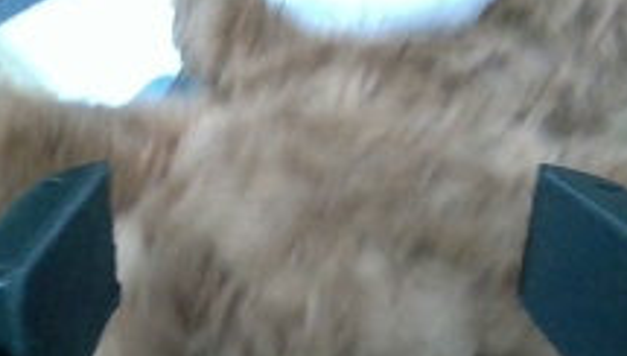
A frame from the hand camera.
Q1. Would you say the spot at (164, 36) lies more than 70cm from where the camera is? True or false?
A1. false

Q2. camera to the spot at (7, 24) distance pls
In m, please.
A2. It's 0.461m away.

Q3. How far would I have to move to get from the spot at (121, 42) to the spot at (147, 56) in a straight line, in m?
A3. Straight line: 0.028m.

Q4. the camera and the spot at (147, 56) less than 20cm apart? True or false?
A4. false

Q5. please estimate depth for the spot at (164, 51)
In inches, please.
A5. Maybe 16.8in.

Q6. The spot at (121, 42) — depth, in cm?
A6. I'd estimate 43.6cm.

